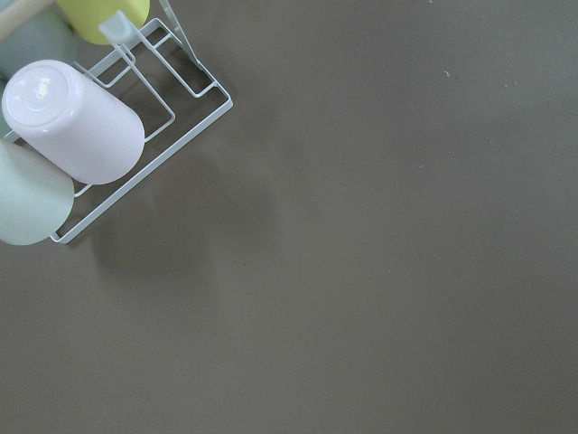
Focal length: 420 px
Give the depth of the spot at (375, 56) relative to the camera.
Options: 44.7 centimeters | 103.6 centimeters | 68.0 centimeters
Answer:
44.7 centimeters
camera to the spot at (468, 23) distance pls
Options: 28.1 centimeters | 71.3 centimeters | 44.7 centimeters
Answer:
44.7 centimeters
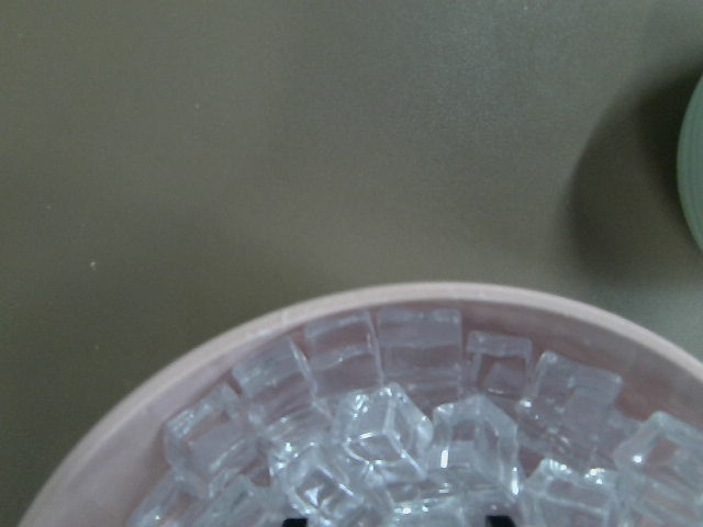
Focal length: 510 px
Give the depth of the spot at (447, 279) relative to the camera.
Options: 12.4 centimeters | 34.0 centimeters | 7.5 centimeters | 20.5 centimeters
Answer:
20.5 centimeters
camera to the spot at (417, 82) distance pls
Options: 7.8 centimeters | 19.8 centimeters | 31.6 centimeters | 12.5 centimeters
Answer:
19.8 centimeters
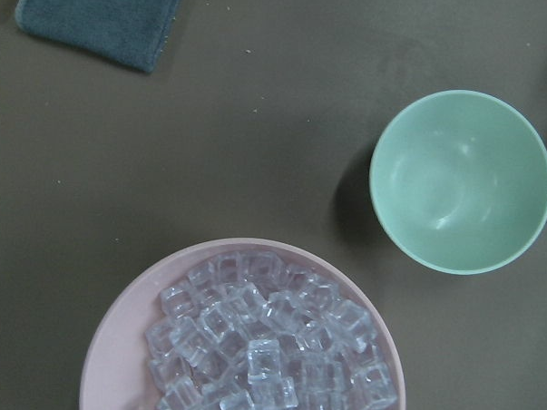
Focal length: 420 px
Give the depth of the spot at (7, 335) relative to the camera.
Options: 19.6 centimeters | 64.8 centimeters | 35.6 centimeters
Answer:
35.6 centimeters
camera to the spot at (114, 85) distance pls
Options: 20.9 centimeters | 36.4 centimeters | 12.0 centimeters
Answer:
36.4 centimeters
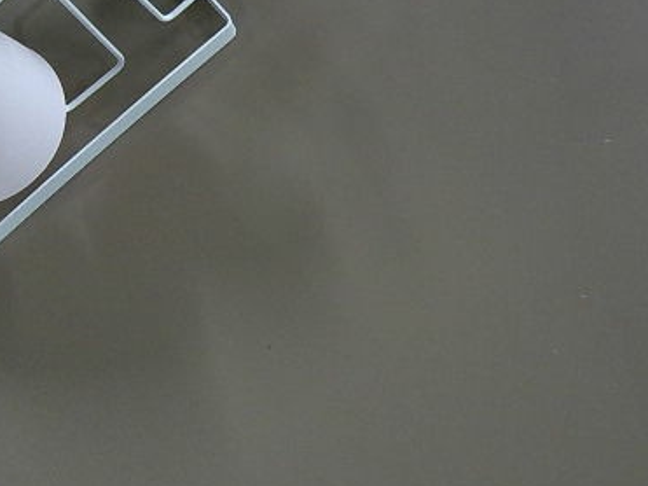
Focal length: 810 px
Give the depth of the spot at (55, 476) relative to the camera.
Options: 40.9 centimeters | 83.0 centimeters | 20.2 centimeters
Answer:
40.9 centimeters
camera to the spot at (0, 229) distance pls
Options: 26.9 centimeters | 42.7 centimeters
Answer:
42.7 centimeters
